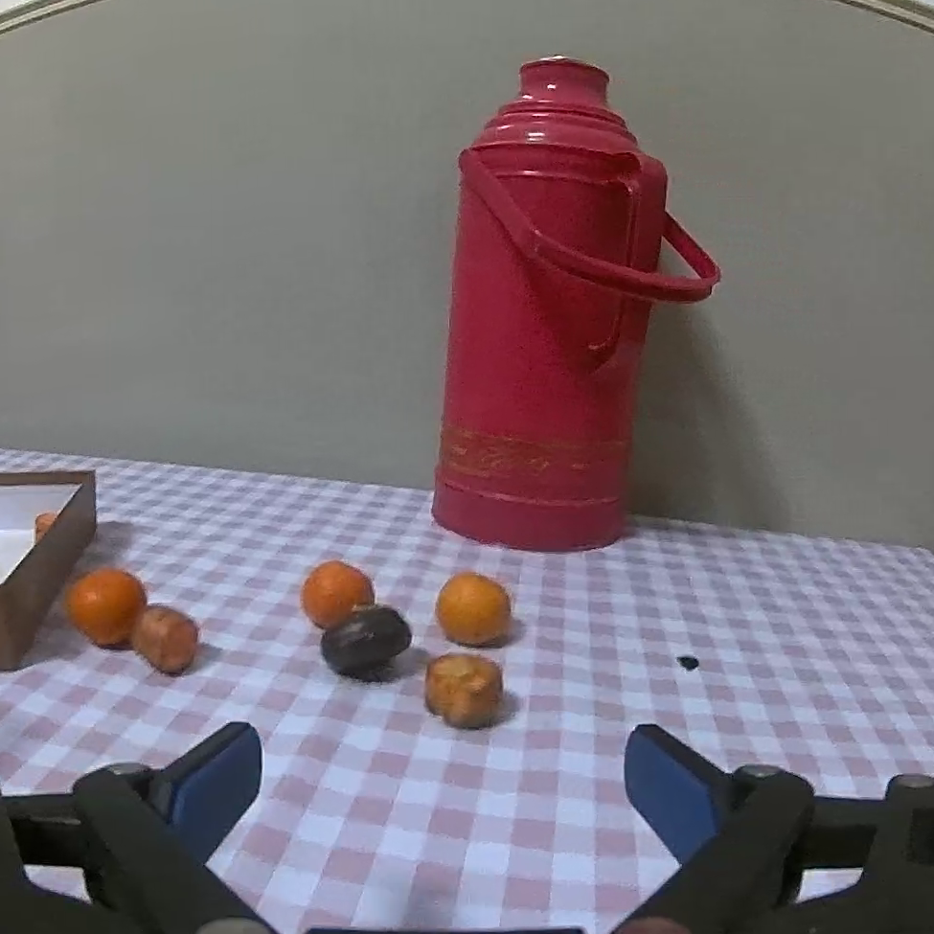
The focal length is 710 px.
To grasp the brownish-orange fruit at x=464, y=690, the gripper must open about 3.4 centimetres.
Out of the tall red thermos flask at x=538, y=345 and the dark fruit at x=364, y=643, the one further from the camera is the tall red thermos flask.
